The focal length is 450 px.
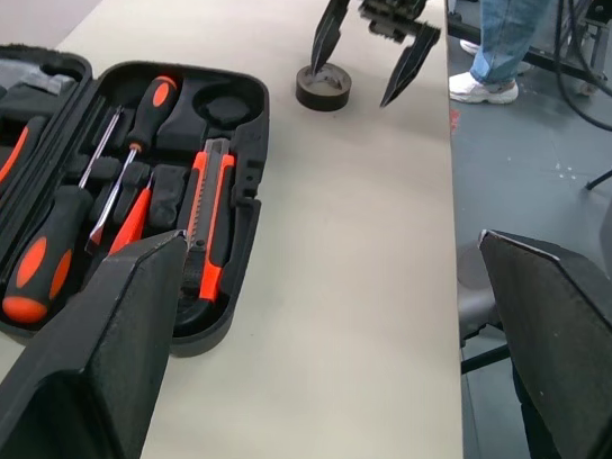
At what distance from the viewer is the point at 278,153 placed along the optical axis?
0.367 meters

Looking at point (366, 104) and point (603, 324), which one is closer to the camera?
point (603, 324)

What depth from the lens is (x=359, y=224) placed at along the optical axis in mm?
330

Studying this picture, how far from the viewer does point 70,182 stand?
30.2cm

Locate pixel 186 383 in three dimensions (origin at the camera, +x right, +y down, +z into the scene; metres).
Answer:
(-0.066, 0.085, 0.247)

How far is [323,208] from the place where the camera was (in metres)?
0.336

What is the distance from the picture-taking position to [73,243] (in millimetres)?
267

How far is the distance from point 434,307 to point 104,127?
0.278 meters

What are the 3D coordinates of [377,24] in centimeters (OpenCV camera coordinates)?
(6.3, -18.0, 38.6)

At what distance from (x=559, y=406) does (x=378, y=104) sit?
377 mm

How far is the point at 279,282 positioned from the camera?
29.4 centimetres

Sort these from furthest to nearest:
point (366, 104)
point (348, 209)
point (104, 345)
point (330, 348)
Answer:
point (366, 104)
point (348, 209)
point (330, 348)
point (104, 345)

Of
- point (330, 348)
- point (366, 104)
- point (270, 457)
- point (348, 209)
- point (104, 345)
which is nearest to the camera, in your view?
point (104, 345)

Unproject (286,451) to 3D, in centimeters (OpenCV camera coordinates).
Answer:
(-1.0, 11.6, 23.2)

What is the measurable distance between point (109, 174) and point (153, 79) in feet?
0.396

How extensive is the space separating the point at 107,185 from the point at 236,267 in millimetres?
110

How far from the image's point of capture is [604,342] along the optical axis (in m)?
0.065

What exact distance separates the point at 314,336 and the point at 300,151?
6.47 inches

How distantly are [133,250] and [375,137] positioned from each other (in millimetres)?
332

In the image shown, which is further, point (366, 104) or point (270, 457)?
point (366, 104)

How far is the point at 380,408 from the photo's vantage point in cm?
25.0

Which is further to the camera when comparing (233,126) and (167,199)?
(233,126)

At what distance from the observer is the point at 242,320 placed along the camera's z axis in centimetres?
27.5
